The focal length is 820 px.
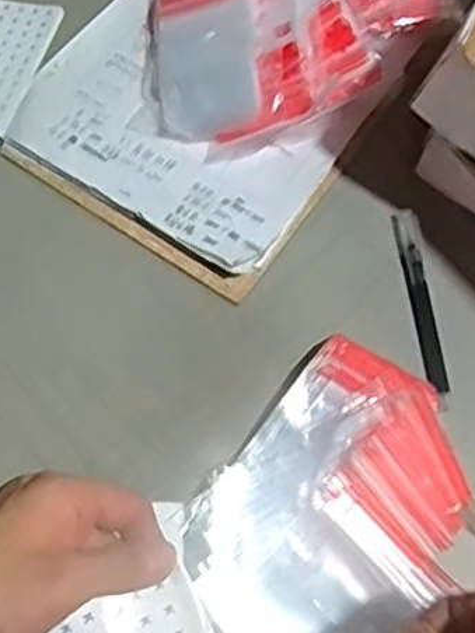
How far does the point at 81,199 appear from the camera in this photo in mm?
542

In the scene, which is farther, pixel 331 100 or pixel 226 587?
pixel 331 100

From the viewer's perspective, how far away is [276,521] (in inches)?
18.24

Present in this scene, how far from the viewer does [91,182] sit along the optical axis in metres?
0.558

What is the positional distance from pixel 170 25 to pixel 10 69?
0.121 meters

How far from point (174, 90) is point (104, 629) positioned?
36.5 centimetres

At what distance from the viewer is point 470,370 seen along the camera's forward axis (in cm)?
52.3

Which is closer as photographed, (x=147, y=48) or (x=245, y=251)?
(x=245, y=251)

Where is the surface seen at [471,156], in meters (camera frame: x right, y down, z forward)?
(0.144, -0.099, 0.509)

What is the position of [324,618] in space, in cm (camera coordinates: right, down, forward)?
(4.8, 16.6, 45.0)

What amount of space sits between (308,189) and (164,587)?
0.288 m

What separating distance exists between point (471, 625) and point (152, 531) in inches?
6.06

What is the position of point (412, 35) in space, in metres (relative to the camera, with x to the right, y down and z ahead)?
(0.127, -0.205, 0.602)

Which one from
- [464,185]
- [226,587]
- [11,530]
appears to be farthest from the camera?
[464,185]

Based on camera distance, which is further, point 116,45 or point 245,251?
point 116,45

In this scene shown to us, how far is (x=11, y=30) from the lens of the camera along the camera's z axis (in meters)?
0.604

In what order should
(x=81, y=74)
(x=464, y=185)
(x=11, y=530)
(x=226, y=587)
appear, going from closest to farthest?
(x=11, y=530)
(x=226, y=587)
(x=464, y=185)
(x=81, y=74)

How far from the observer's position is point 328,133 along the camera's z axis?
1.889ft

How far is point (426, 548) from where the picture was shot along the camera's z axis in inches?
17.97

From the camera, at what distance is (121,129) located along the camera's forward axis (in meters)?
0.573

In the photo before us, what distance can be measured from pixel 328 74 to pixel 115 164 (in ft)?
0.521

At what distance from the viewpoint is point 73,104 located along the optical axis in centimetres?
57.6

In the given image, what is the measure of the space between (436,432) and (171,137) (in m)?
0.269
